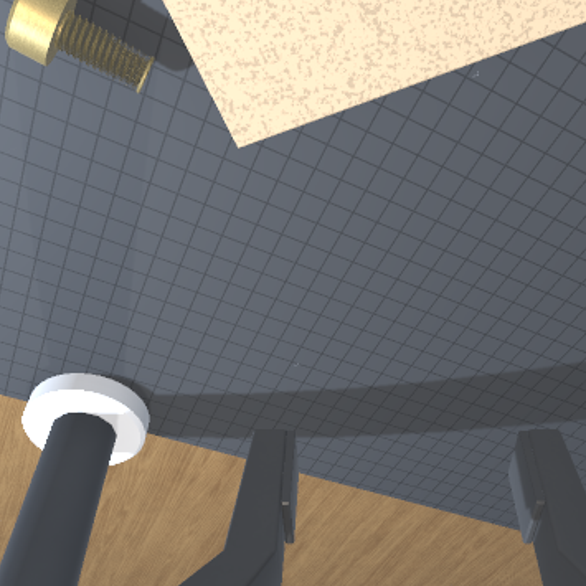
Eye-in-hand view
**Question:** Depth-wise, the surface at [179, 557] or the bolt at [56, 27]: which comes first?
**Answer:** The bolt at [56, 27]

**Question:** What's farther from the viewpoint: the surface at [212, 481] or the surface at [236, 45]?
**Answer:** The surface at [212, 481]

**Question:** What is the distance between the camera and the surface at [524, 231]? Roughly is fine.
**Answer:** 42 cm

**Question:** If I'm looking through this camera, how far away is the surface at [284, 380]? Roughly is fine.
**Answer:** 50 cm

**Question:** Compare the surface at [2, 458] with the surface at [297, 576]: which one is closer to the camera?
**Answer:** The surface at [2, 458]

